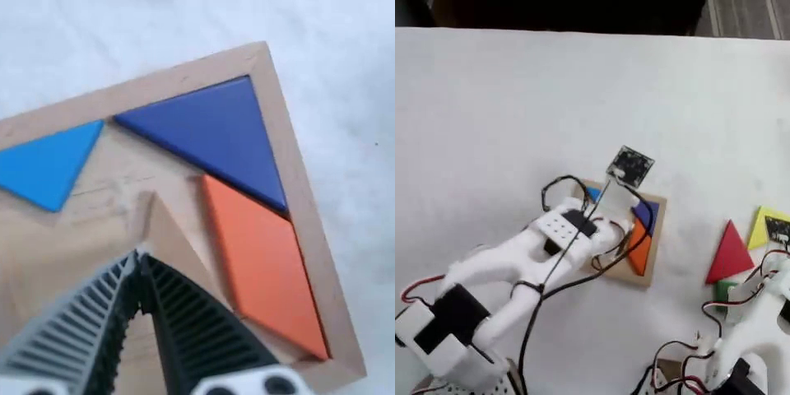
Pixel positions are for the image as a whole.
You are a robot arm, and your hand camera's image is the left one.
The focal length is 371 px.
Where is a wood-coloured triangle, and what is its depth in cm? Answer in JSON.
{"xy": [168, 234], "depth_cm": 13.1}
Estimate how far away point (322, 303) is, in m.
0.128
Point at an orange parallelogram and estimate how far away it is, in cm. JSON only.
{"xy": [263, 263], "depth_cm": 12.7}
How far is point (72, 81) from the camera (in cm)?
13.2
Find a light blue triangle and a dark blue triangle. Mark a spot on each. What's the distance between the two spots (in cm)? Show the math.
Light blue triangle: pixel (38, 165), depth ≈ 12.2 cm
Dark blue triangle: pixel (214, 132), depth ≈ 12.7 cm
Gap across the image ≈ 6.0 cm
Depth gap = 12.7 − 12.2 = 0.5 cm
Total distance = √(gap across the image² + depth gap²) = √(6.0² + 0.5²) = 6.0 cm
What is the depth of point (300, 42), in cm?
13.5
